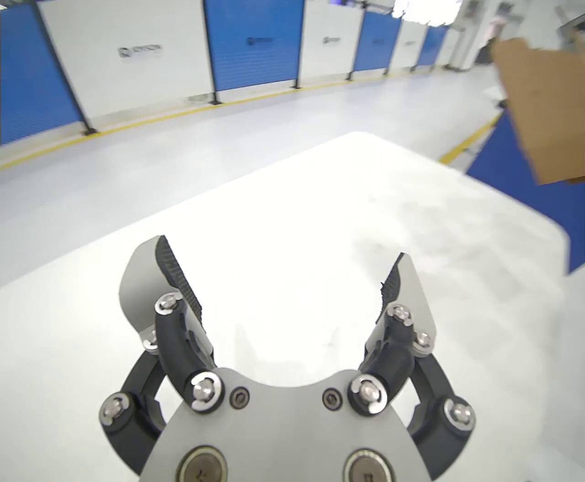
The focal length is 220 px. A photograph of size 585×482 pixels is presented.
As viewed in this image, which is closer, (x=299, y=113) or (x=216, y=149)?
(x=216, y=149)

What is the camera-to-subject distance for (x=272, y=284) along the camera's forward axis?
31.4cm

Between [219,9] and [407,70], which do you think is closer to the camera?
[219,9]

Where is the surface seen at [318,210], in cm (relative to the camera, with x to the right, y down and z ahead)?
(6.7, -7.1, 42.8)

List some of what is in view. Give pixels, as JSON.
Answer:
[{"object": "carton", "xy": [541, 105]}]

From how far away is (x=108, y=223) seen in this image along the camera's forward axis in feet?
4.128

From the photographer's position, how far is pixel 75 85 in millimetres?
1657

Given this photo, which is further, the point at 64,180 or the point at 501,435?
the point at 64,180

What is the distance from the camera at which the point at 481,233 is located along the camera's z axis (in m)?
0.413

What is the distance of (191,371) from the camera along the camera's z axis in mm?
67

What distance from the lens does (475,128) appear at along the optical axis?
2760 mm

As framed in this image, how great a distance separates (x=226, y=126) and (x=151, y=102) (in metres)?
0.785

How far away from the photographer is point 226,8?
2028 mm

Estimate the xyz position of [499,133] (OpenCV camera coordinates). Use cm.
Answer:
(83.0, -43.8, 78.0)

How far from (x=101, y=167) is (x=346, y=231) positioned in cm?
202.7

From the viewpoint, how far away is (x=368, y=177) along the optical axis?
1.691ft

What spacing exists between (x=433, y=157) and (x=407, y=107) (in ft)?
5.019

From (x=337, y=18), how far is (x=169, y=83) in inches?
101.24
